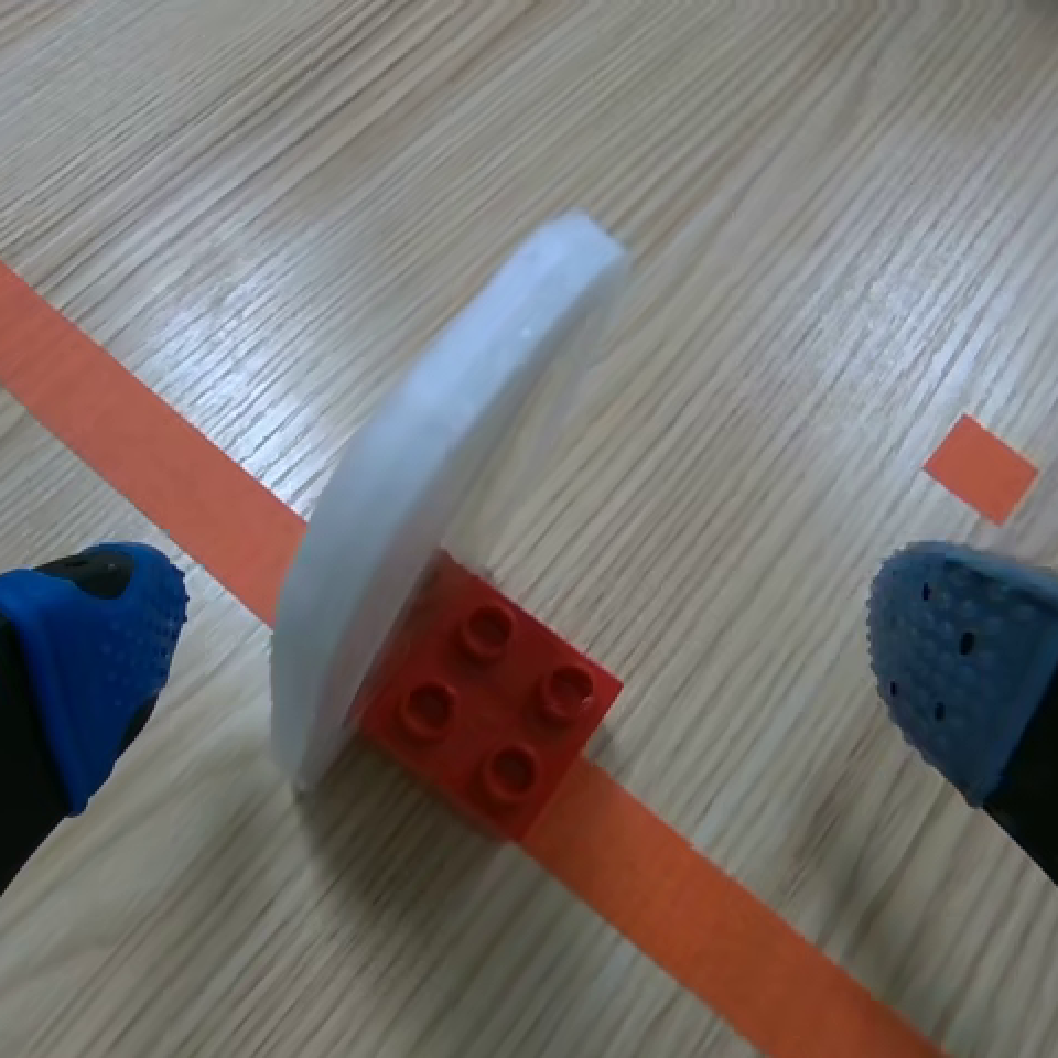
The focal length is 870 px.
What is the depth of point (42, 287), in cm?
19.0
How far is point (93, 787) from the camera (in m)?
0.097
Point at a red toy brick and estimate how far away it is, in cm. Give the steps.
Location: (497, 702)
Edge pixels: (421, 781), (537, 623)
Apparent span = √((537 - 421)² + (781 - 623)²) = 196 px
Real span ≈ 3.2 cm
Depth = focal length · real span / apparent span = 870 · 3.2 / 196 = 14.2 cm
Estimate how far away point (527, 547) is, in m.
0.174
